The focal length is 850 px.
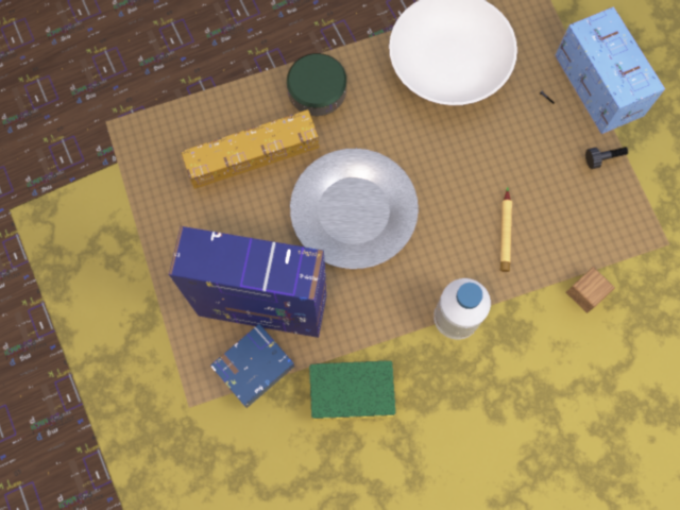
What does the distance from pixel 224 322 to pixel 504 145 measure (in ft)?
1.503

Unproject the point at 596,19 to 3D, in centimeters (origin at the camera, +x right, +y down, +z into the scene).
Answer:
(34.5, -31.7, 116.4)

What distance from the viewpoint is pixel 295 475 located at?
1.070 metres

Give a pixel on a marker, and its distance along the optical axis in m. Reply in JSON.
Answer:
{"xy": [506, 233], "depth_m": 1.148}

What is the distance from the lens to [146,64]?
7.215ft

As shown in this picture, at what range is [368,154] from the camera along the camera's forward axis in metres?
1.180

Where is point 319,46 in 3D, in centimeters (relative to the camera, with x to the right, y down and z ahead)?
(-5.4, -54.2, 221.3)

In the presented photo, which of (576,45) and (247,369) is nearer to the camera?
(247,369)

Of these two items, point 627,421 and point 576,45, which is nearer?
point 627,421

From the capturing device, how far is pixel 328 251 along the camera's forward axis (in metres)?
1.142

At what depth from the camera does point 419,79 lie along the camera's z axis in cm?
122.0

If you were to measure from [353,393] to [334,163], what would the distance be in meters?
0.321

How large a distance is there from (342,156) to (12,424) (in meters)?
1.191

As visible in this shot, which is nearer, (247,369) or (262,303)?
(262,303)

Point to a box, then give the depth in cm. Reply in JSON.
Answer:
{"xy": [251, 281], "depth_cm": 92.6}

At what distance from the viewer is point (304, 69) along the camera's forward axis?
1.195 m

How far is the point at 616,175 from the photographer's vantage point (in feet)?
3.891

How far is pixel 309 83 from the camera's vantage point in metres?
1.188

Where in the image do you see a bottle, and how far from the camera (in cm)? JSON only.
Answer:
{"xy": [461, 308], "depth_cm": 102.4}

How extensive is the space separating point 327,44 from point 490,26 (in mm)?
1040
